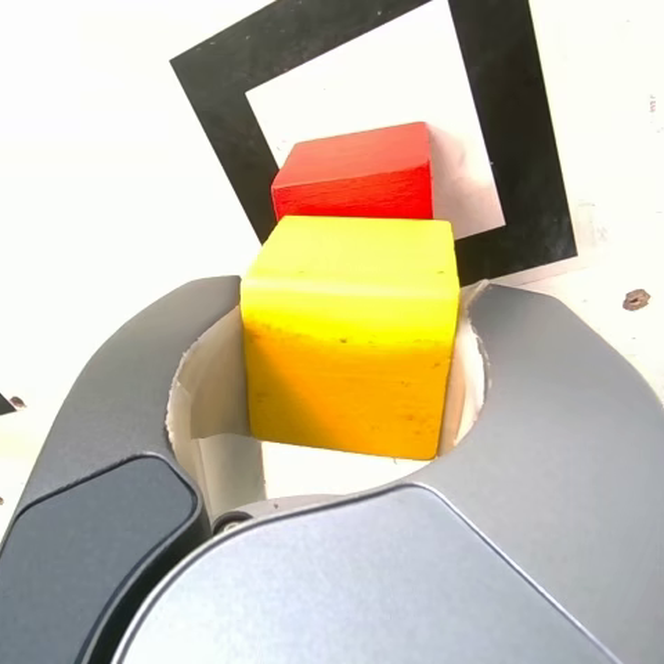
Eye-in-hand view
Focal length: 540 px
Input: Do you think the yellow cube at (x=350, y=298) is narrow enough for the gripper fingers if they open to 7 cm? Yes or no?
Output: yes
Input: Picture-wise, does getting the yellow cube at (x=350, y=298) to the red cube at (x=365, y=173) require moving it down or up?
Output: up
